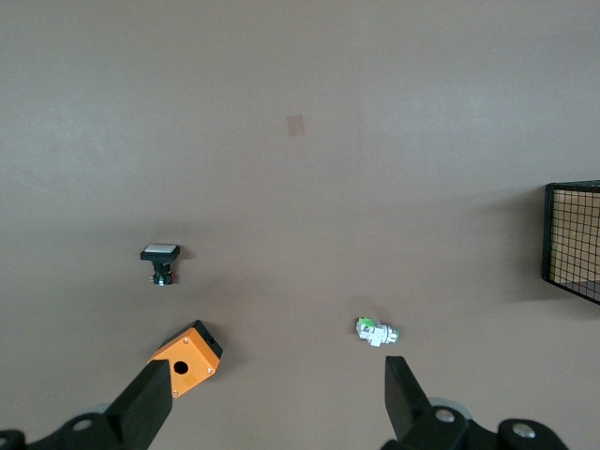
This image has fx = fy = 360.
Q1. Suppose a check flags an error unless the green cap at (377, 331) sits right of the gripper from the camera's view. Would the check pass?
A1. yes

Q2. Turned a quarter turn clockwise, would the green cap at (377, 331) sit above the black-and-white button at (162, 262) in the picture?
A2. no

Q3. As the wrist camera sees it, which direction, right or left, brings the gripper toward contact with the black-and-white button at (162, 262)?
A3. left

